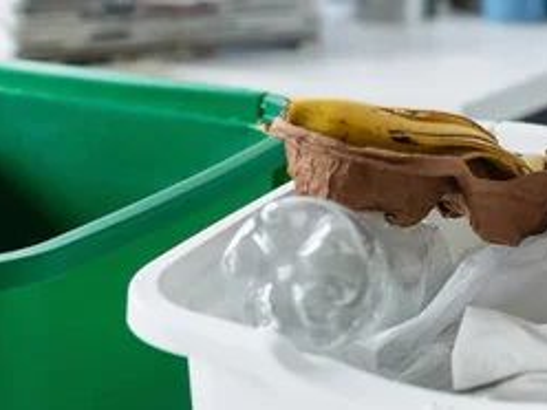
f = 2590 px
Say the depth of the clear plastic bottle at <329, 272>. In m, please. 1.55 m.
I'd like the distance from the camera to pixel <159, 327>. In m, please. 1.48 m.
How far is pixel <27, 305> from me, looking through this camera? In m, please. 1.65 m.
